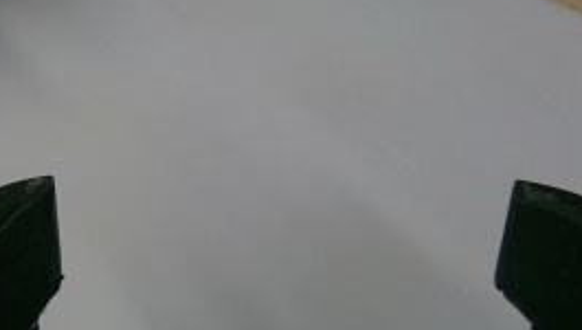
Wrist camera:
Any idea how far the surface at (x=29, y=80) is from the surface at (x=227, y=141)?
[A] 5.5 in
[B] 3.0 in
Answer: [A] 5.5 in
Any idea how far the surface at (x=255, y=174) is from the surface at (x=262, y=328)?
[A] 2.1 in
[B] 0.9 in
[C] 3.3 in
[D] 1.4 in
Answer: [C] 3.3 in
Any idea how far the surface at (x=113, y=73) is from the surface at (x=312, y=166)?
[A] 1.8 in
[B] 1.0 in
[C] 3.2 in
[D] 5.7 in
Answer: [D] 5.7 in
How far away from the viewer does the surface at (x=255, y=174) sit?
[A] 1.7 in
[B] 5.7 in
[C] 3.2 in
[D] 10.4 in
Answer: [D] 10.4 in
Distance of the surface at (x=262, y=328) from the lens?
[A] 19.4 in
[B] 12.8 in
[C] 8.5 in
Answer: [C] 8.5 in
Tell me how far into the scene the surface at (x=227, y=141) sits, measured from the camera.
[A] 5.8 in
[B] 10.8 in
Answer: [B] 10.8 in
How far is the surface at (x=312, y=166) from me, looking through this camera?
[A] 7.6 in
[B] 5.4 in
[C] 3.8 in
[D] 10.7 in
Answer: [D] 10.7 in
